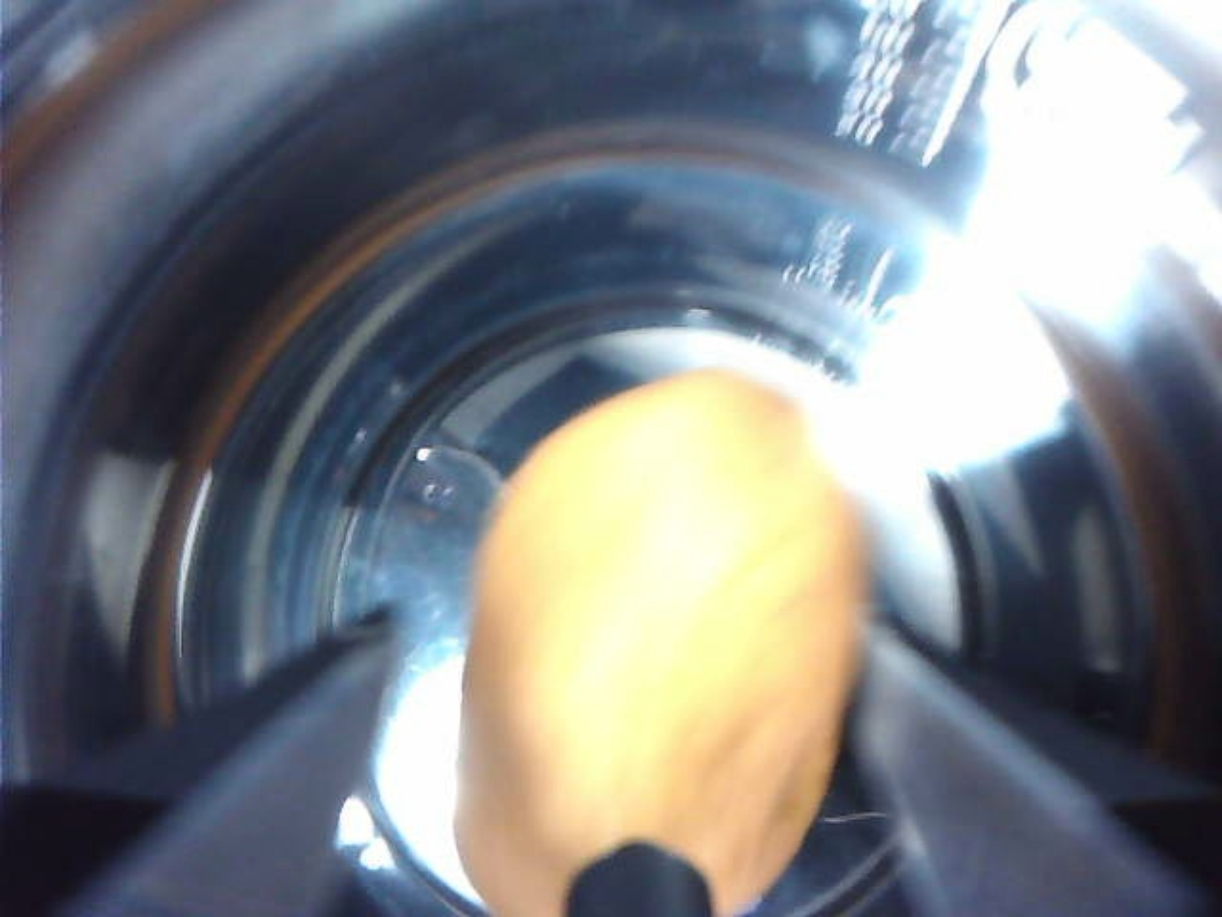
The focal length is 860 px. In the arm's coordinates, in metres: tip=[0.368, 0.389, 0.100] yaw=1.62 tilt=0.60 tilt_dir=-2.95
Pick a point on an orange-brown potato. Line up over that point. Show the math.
Orange-brown potato: at (667, 575)
Where the gripper would land: (625, 622)
Gap right in the picture ≈ 0.008 m
Gap up in the picture ≈ 0.005 m
Picture right, in the arm's axes = (cos(yaw), sin(yaw)) = (cos(1.62), sin(1.62)) = (-0.049, 0.999)
Picture up, in the arm's axes = (-sin(yaw), cos(yaw)) = (-0.999, -0.049)
Move = gap right × picture right + gap up × picture up = 0.008 × (-0.049, 0.999) + 0.005 × (-0.999, -0.049) = (-0.005, 0.008) m
Goal = tip + move = (0.368, 0.389) + (-0.005, 0.008) = (0.363, 0.397) m
Length of the move = √((-0.005)² + 0.008²) = 0.009 m
Lined up already (within 0.02 m)? 0.009 < 0.02, so yes
